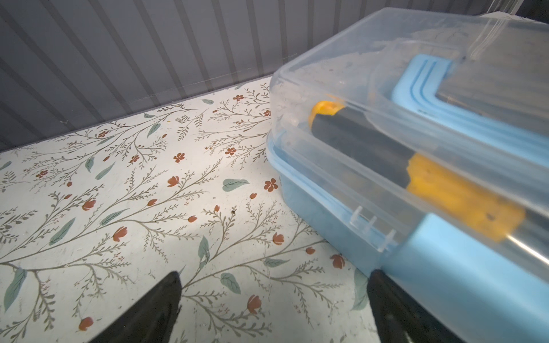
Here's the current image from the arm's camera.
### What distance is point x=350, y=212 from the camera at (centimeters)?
Around 11.3 centimeters.

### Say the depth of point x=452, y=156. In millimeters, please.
About 76 millimeters from the camera.

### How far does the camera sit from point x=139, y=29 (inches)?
It's roughly 12.4 inches from the lens.

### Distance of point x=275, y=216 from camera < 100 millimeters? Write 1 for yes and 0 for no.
0

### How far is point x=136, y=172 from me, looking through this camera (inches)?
Approximately 10.4 inches.

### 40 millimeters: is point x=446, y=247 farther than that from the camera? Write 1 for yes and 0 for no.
1

